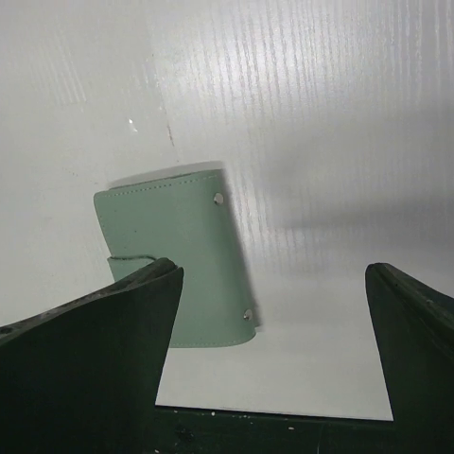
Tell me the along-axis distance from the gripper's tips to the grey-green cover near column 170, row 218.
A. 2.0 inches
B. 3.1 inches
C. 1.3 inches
A.
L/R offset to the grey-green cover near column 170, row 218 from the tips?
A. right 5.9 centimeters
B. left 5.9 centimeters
B.
